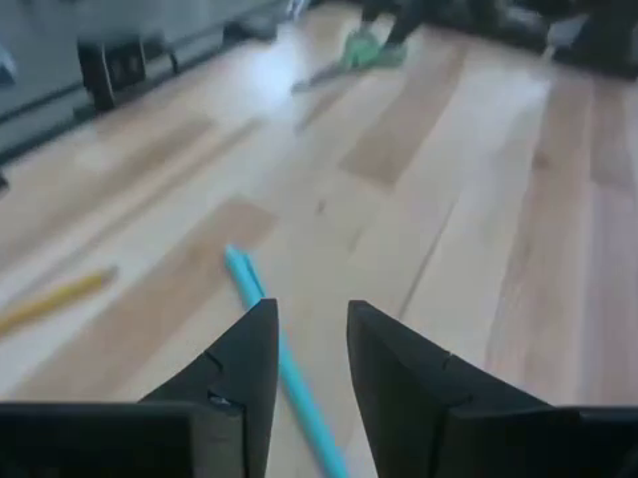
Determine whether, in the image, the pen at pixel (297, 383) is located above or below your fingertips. below
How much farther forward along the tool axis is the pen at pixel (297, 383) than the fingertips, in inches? 2.6
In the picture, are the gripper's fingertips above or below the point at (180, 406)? above
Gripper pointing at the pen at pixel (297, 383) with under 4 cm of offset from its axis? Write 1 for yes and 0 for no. 0
